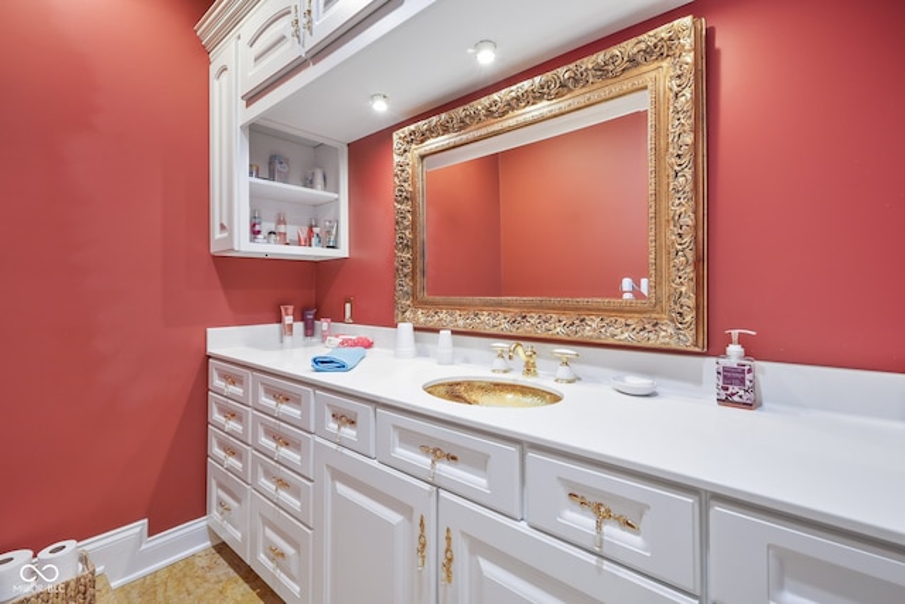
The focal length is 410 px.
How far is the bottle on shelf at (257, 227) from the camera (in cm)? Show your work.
Endpoints: (255, 208), (257, 242)
Physical span ≈ 15.5 cm
Span in pixels = √((257 - 255)² + (242 - 208)²) = 34 px
Distance = focal length × physical span / span in pixels = 410 × 15.5 / 34 = 186.9 cm
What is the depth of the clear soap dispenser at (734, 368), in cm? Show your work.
Endpoints: (735, 329), (738, 407)
Physical span ≈ 18.2 cm
Span in pixels = √((738 - 735)² + (407 - 329)²) = 78 px
Distance = focal length × physical span / span in pixels = 410 × 18.2 / 78 = 95.7 cm
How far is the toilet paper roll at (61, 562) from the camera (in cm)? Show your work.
Endpoints: (36, 565), (79, 549)
Physical span ≈ 16.0 cm
Span in pixels = √((79 - 36)² + (565 - 549)²) = 46 px
Distance = focal length × physical span / span in pixels = 410 × 16.0 / 46 = 142.6 cm
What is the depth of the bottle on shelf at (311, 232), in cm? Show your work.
Endpoints: (312, 217), (312, 246)
Physical span ≈ 15.0 cm
Span in pixels = 246 - 217 = 29 px
Distance = focal length × physical span / span in pixels = 410 × 15.0 / 29 = 212.1 cm
